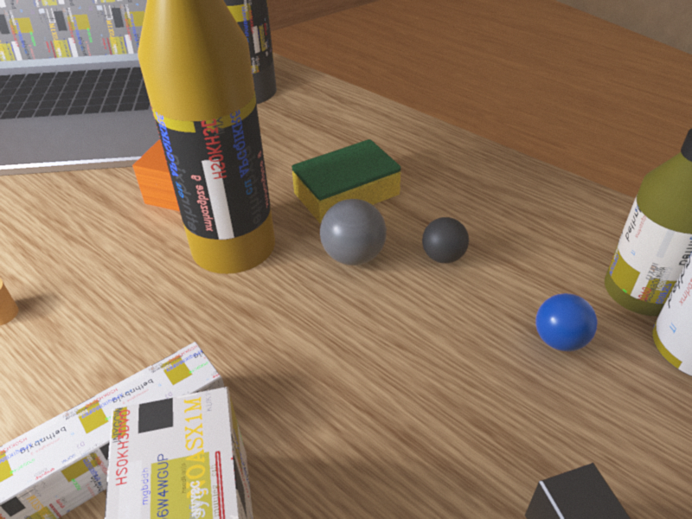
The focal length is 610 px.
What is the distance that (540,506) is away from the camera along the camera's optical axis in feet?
1.123

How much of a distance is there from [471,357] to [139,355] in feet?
0.826

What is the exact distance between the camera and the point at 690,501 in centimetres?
37.2

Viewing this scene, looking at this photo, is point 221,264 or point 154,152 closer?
point 221,264

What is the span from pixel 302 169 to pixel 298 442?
0.875 ft

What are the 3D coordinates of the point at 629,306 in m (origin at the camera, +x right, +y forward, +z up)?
(0.226, 0.482, -0.038)

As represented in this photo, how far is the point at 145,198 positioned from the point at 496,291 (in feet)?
1.126

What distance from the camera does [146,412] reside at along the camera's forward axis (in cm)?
33.4

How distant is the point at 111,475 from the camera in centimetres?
30.8

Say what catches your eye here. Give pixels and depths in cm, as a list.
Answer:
- ball (566,322): 42.8 cm
- sponge (346,177): 56.3 cm

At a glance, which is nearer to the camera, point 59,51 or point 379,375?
point 379,375

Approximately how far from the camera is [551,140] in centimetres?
217.8

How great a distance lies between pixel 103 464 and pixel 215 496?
11.0cm

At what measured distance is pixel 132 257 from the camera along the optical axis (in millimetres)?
541

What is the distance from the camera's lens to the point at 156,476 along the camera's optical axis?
30.7cm

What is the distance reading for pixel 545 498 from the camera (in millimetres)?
334

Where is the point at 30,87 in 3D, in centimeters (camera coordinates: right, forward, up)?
(-39.0, 74.9, 21.2)

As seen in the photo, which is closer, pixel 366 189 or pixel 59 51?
pixel 366 189
